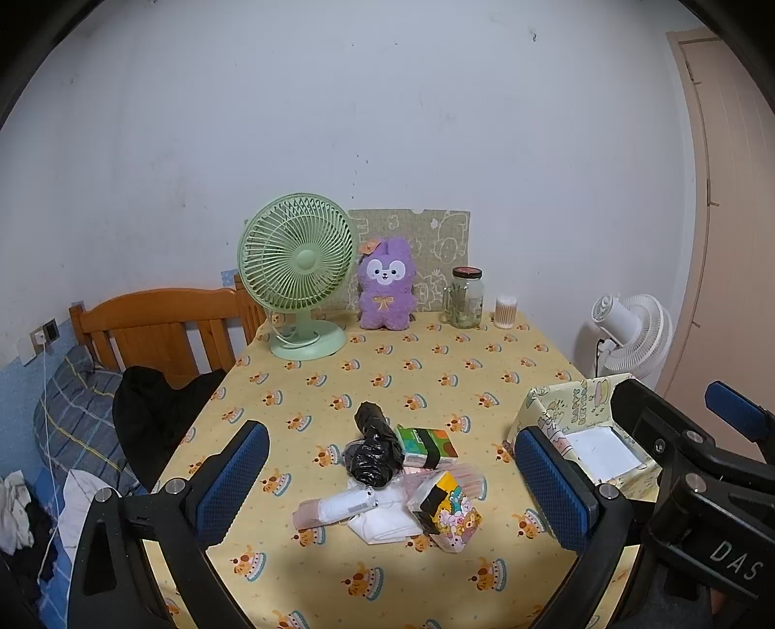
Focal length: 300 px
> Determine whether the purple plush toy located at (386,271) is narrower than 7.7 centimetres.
No.
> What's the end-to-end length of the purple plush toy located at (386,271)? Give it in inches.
8.7 inches.
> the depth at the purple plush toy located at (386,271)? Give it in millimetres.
687 millimetres.
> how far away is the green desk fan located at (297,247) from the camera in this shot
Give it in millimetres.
458 millimetres.
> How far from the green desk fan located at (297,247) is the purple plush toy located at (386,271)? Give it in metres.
0.271 metres.
